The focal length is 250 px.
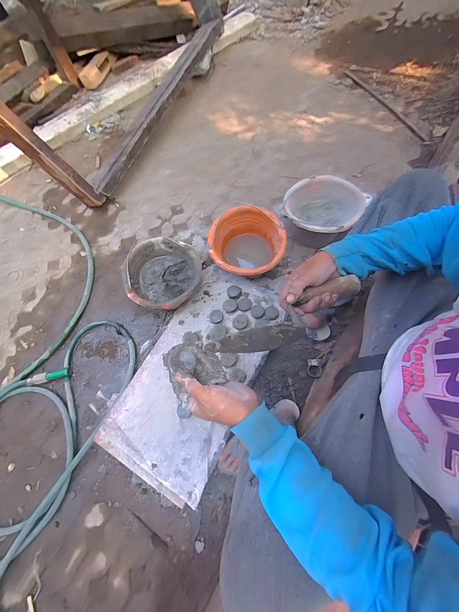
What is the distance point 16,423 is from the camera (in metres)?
0.795

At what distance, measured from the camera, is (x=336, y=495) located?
302mm

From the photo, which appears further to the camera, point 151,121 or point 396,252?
point 151,121

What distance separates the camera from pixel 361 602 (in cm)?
25.4

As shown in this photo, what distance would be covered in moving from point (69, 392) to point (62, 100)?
1.664m

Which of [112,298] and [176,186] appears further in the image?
[176,186]

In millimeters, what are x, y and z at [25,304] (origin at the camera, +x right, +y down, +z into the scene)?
(-794, -7, 977)

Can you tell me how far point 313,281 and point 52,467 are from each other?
2.962 feet

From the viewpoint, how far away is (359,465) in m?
0.375

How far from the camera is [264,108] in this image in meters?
1.296

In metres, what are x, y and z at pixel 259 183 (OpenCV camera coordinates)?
(0.132, -0.539, 1.108)

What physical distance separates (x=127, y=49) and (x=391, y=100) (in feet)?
5.044

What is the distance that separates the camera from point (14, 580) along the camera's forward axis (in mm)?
641

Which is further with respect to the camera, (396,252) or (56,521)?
(56,521)

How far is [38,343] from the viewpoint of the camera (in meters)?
0.897

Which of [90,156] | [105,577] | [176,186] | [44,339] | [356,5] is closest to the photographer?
[105,577]

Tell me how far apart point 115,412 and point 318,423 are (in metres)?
0.582

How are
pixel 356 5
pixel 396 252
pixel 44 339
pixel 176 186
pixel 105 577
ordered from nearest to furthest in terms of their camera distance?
1. pixel 396 252
2. pixel 105 577
3. pixel 44 339
4. pixel 176 186
5. pixel 356 5

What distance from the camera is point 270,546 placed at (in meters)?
0.305

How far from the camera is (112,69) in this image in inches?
60.79

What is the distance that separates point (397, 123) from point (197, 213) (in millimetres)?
974

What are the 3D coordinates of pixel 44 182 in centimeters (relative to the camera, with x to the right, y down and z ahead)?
(-89.2, -59.3, 121.0)

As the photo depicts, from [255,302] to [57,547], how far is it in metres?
0.858
